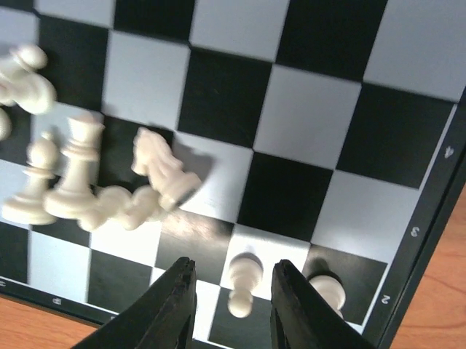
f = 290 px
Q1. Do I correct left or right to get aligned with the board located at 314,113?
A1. right

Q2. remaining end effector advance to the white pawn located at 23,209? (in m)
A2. 0.022 meters

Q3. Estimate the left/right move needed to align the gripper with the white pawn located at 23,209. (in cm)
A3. 8.5 centimeters to the left

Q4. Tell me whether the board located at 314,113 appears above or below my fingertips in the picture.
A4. above

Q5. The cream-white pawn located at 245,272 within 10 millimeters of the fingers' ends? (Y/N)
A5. N

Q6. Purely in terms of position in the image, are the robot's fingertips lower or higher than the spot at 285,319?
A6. higher

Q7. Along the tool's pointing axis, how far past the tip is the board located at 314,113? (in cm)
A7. 3.3 centimeters

